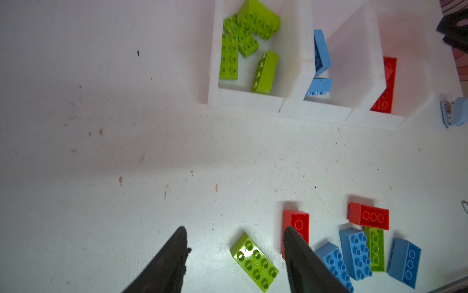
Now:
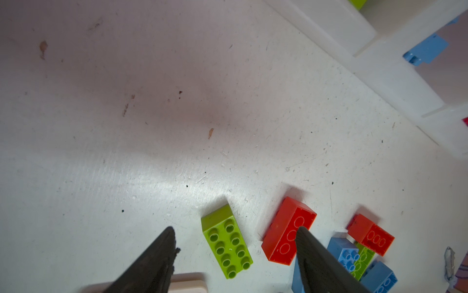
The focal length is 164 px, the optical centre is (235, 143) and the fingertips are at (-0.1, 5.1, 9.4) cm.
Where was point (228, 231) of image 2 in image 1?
[249, 250]
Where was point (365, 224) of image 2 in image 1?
[357, 208]
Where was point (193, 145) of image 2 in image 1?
[208, 199]
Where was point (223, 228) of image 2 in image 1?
[245, 249]
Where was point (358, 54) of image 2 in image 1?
[280, 110]
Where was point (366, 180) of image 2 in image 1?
[341, 174]
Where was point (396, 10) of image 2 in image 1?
[286, 84]
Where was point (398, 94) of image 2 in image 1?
[319, 116]
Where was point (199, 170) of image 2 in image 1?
[217, 214]
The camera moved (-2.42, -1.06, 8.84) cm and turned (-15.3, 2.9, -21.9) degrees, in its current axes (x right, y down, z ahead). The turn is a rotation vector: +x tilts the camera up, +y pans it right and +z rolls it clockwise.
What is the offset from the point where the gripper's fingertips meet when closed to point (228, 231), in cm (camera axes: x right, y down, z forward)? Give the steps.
In image 1: (249, 250)
Lens distortion: small
Corrected for the turn = (249, 250) rotated by (15.3, -2.9, 21.9) degrees = (211, 193)
Parallax in y = 193 - 231 = -38 px
Pixels from centre = 193 - 143 = 50 px
Depth = (focal length × move down - pixels from centre × move ahead) / parallax = (164 × (-1.06) - 50 × 8.84) / (-38) = (-173.84 - 442) / (-38) = -615.84 / (-38) = 16.2 cm
Right of the camera ≈ -0.7 cm
Down from the camera ≈ 8.1 cm
Offset = (right, down, depth) - fingertips = (-0.7, 8.1, 16.2) - (-0.1, 5.1, 9.4) = (-0.6, 3.0, 6.8) cm
Would closing now pinch that exact spot? no
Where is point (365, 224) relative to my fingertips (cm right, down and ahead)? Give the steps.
In image 1: (357, 208)
Lens distortion: small
Corrected for the turn = (357, 208) rotated by (15.3, -2.9, 21.9) degrees = (313, 194)
Parallax in x = 313 - 365 = -52 px
Pixels from centre = 313 - 235 = 78 px
Depth = (focal length × move right - pixels from centre × move ahead) / parallax = (164 × (-2.42) - 78 × 8.84) / (-52) = (-396.88 - 689.52) / (-52) = -1086.4 / (-52) = 20.9 cm
Right of the camera ≈ 16.6 cm
Down from the camera ≈ 9.7 cm
Offset = (right, down, depth) - fingertips = (16.6, 9.7, 20.9) - (-0.1, 5.1, 9.4) = (16.7, 4.6, 11.5) cm
Would closing now pinch that exact spot? no
